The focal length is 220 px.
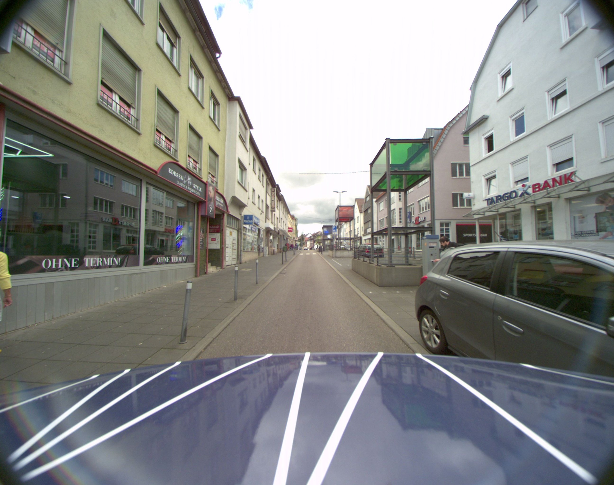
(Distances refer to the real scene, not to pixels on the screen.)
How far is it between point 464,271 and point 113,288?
7059mm

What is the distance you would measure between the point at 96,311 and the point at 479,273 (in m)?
7.00

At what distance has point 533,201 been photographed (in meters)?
12.0

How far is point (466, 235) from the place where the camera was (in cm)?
2106

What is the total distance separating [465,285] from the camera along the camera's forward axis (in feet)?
8.24

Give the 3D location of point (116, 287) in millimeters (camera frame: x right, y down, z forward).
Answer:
(-4648, 1027, 5217)

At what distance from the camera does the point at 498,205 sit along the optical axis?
1401 centimetres

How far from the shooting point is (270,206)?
26.7 meters

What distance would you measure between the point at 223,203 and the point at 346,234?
62240mm

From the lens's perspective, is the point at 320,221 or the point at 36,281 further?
the point at 320,221

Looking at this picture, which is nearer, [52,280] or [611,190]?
[52,280]

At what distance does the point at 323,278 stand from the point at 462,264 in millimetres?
7743

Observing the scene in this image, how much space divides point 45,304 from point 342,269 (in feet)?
38.0

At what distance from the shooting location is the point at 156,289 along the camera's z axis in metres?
6.64

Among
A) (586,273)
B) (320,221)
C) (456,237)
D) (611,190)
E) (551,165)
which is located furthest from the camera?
(320,221)

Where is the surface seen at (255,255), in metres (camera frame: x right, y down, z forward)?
(-4.62, 0.92, 19.07)

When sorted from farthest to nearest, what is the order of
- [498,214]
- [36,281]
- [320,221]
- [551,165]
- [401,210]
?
[320,221] → [401,210] → [498,214] → [551,165] → [36,281]

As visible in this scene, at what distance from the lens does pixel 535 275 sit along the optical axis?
67.0 inches

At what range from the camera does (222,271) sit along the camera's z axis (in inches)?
447

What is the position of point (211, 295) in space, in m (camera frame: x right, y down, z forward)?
(-3.02, 1.59, 6.73)

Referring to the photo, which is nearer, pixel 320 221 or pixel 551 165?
pixel 551 165

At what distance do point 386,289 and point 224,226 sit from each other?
8938 mm

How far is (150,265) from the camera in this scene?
20.9 feet
